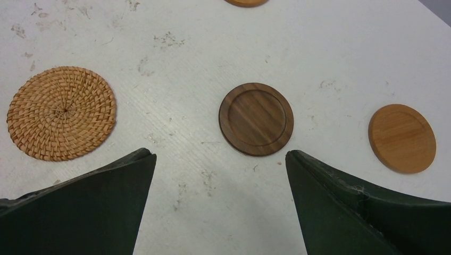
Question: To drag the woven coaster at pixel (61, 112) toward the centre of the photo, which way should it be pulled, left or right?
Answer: Right

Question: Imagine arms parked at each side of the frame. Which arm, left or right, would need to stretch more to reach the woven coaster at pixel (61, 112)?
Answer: Right

